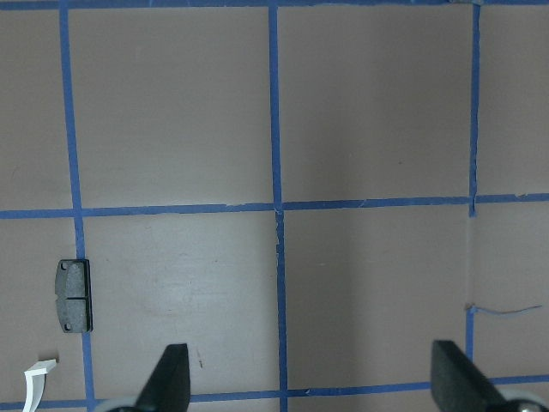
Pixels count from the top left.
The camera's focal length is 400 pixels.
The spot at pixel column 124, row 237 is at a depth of 0.479 metres.
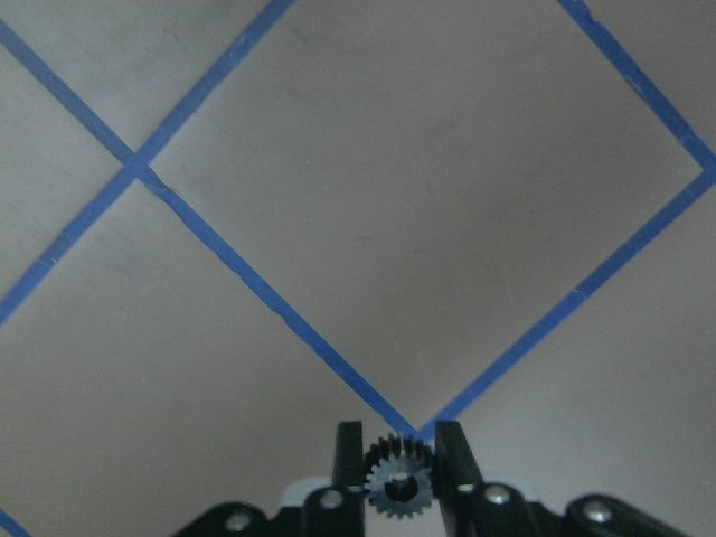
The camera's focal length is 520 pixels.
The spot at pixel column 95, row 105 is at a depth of 0.303 metres.
